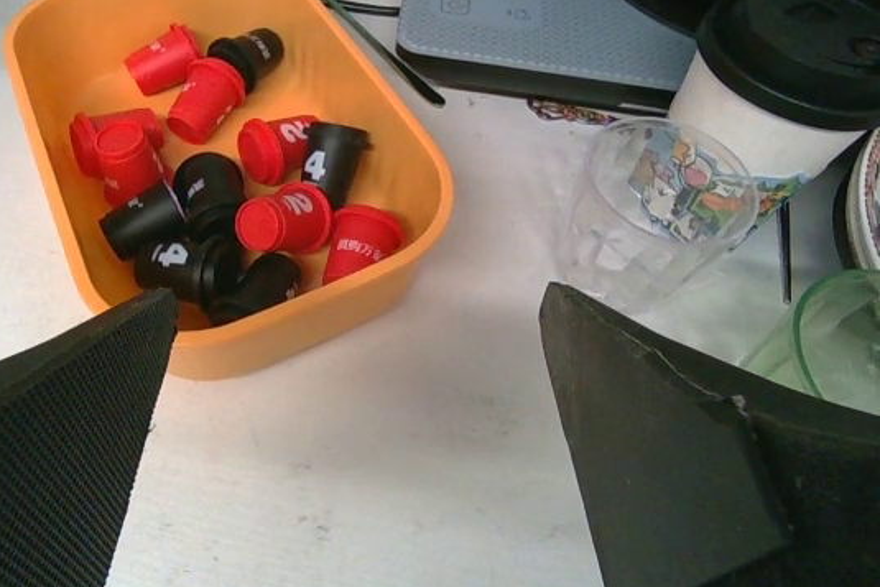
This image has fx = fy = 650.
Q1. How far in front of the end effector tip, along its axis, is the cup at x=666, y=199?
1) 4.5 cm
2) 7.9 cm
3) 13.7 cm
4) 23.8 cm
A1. 3

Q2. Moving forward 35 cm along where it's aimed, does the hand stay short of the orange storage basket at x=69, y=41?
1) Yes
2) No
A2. 2

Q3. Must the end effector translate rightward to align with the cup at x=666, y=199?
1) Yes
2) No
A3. 1

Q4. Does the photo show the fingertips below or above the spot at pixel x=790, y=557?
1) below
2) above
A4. 2

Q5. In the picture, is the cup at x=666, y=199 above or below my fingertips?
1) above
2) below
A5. 1

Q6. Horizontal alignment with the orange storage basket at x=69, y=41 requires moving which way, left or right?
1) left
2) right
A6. 1

